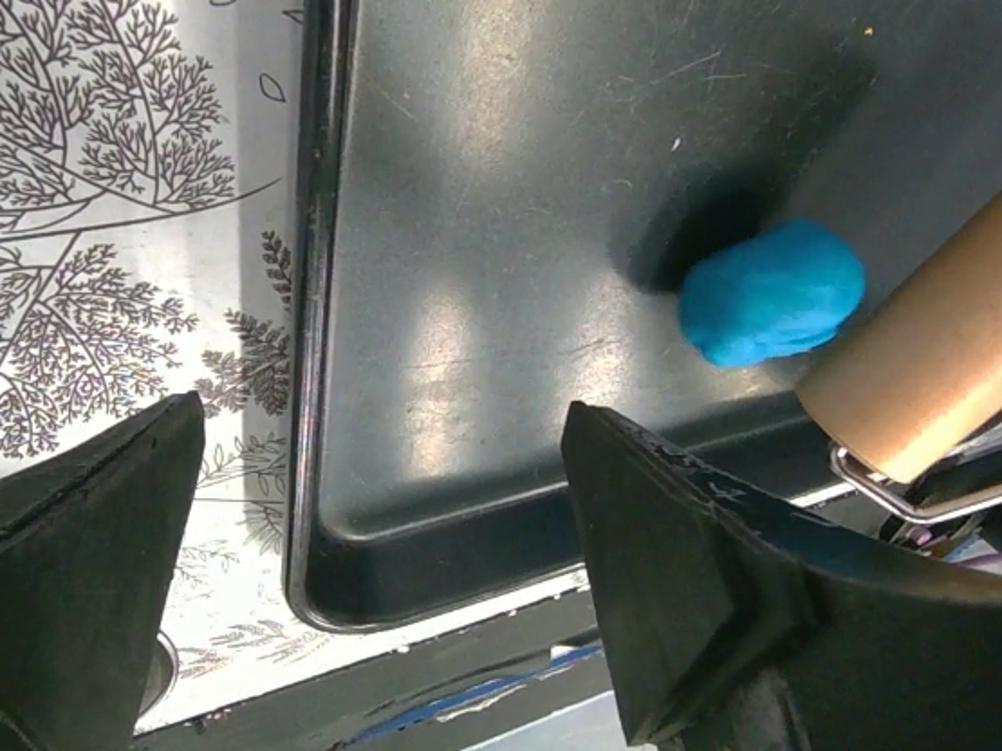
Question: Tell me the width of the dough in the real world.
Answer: About 3.4 centimetres, judging by the image.

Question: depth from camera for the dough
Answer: That's 20.3 centimetres.

